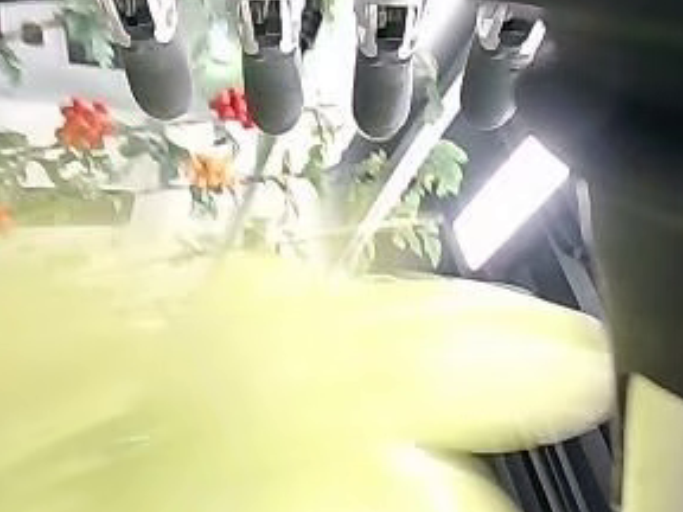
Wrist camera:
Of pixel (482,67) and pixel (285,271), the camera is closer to pixel (285,271).
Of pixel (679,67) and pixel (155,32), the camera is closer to pixel (679,67).
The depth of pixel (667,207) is six centimetres.
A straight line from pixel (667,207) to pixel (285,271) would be ten centimetres long.
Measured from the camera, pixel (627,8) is six centimetres away.
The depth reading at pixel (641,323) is seven centimetres.
